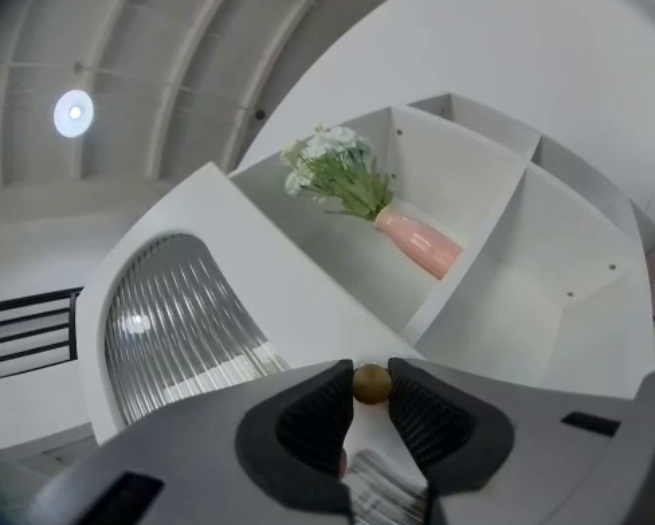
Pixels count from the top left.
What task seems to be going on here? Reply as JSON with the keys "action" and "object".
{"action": "grasping, perhaps to open a cabinet door", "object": "round knob"}
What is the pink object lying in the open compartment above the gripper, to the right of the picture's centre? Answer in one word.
Vase
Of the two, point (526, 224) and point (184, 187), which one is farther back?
point (526, 224)
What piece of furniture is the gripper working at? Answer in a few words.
A white cabinet with open shelves
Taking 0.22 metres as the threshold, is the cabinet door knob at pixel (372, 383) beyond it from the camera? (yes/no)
No.
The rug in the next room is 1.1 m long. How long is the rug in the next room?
The rug in the next room is 1.1 m long.
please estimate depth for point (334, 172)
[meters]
0.276
